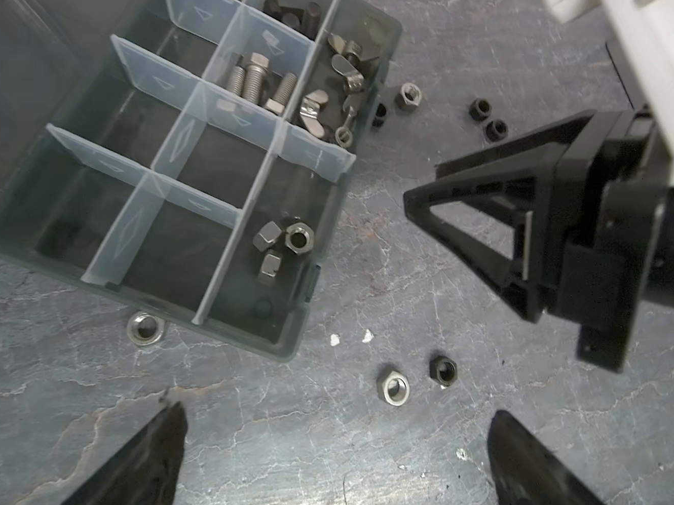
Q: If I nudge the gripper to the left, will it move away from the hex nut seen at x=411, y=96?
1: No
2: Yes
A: 2
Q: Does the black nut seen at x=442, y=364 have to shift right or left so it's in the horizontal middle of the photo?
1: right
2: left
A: 2
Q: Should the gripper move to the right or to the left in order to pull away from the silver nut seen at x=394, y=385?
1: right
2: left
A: 2
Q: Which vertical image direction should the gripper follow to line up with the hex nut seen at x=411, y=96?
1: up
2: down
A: 1
